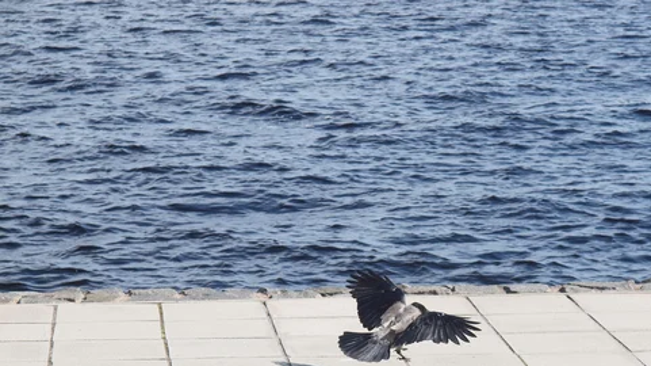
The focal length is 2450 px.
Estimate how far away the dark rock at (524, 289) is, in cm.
2043.7
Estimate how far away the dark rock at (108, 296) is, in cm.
1943.7
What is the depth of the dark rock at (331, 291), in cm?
2054.7
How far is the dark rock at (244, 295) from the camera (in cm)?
1987.5
